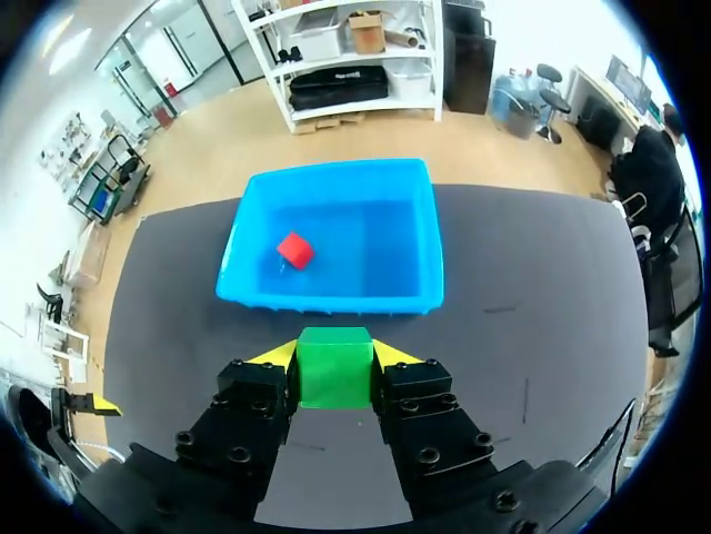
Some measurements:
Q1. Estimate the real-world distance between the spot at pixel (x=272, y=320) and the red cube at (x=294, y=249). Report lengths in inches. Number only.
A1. 4

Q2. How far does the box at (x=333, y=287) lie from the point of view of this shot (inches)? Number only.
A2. 11

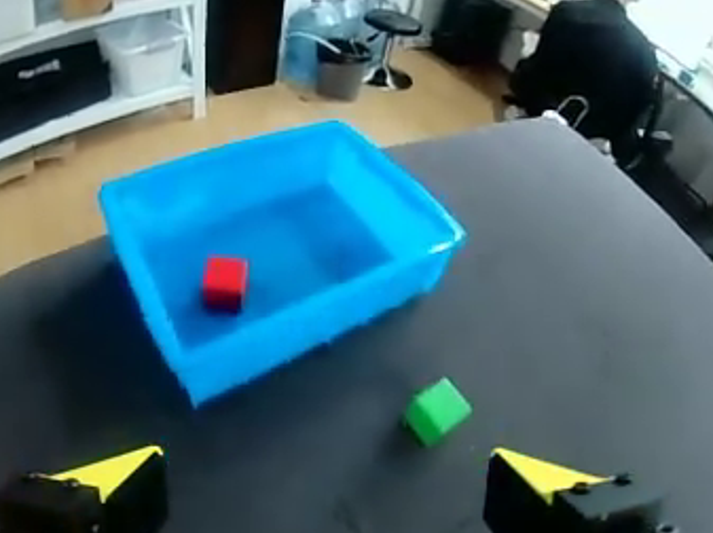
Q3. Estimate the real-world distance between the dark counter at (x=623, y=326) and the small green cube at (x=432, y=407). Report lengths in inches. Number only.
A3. 11

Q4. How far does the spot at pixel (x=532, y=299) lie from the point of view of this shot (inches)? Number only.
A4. 16

